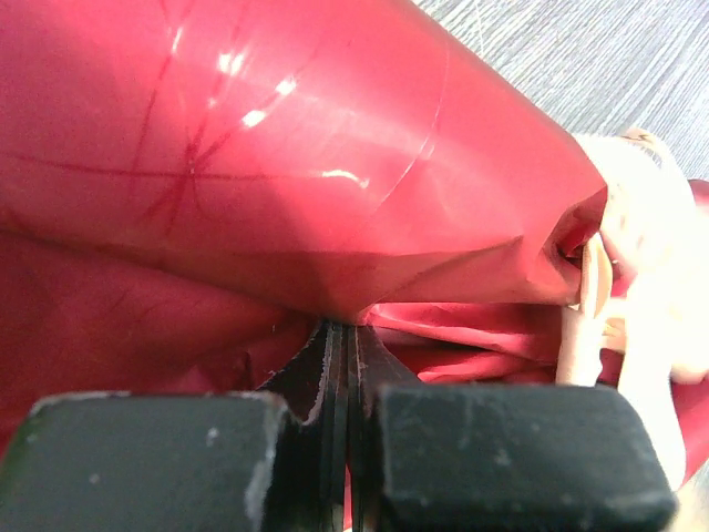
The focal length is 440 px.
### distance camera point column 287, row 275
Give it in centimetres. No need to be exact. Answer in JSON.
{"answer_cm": 9}

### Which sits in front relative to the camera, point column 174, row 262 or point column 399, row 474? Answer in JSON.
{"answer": "point column 399, row 474"}

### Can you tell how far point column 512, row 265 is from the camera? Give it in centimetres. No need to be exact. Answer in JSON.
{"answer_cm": 10}

